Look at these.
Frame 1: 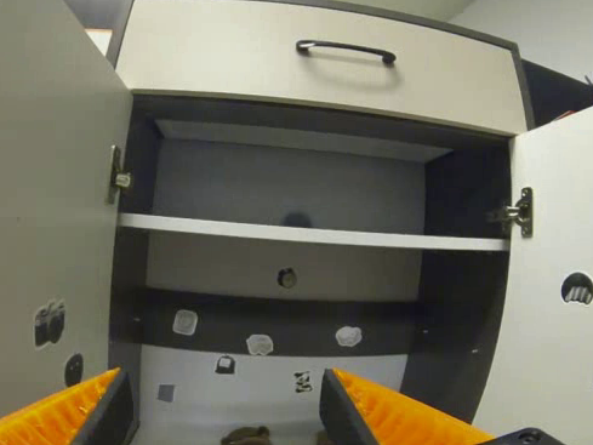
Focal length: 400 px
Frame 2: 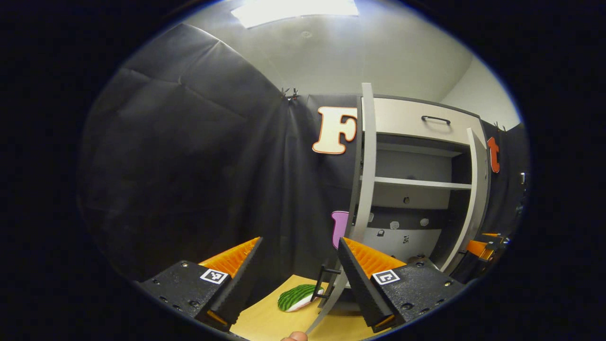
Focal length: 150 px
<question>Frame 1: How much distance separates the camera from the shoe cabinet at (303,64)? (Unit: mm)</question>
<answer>394 mm</answer>
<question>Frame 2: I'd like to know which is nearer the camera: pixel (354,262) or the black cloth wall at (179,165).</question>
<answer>pixel (354,262)</answer>
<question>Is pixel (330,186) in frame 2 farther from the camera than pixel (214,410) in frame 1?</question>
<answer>yes</answer>
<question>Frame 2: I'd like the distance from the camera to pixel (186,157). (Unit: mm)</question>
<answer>325 mm</answer>
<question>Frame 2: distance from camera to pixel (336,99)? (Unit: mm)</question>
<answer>800 mm</answer>
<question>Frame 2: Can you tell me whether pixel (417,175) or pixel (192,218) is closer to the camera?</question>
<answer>pixel (192,218)</answer>
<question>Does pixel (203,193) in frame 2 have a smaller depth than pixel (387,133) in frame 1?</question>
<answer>yes</answer>
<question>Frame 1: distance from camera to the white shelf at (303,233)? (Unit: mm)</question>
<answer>419 mm</answer>
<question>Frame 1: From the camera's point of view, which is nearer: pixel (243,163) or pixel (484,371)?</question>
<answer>pixel (484,371)</answer>
